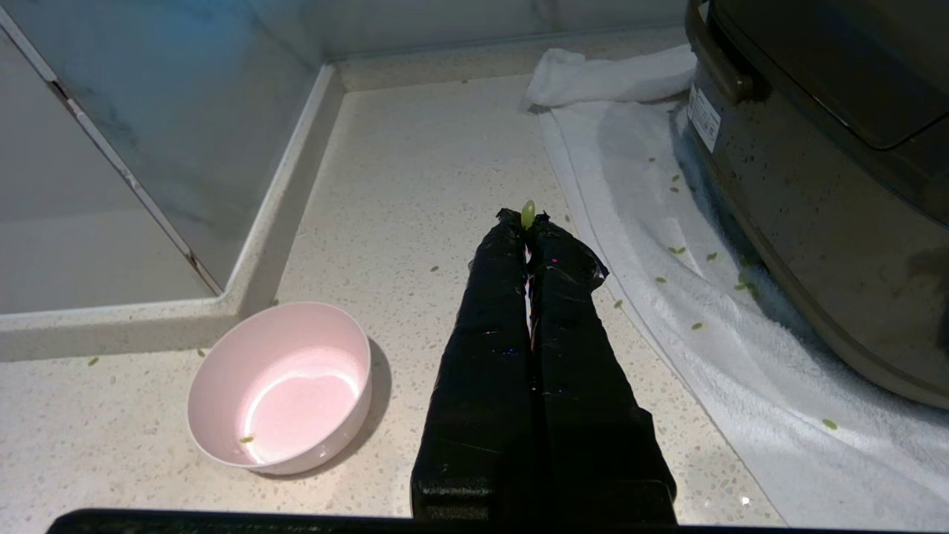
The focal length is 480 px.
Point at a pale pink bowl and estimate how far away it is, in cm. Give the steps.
Pixel: (282, 391)
Edges: (279, 305), (279, 474)
Size in the image = 474 - 305 = 169 px
True size ~ 11.7 cm
Depth = focal length * true size / size in the image = 480 * 11.7 / 169 = 33.2 cm
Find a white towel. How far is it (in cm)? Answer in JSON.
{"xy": [858, 475], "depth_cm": 27.2}
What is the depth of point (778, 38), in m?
0.276
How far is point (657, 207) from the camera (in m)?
0.432
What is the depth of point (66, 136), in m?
0.262
